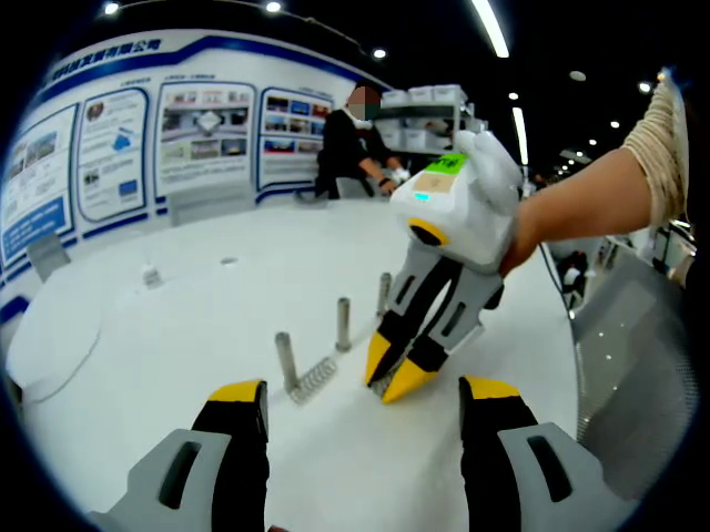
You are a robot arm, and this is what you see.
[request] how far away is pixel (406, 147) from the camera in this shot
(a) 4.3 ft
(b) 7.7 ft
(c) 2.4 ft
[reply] b
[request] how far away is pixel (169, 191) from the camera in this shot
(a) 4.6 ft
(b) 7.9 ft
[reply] a
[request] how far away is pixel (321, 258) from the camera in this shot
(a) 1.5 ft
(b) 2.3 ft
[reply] a
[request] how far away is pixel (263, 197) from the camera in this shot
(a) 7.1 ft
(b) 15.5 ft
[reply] a
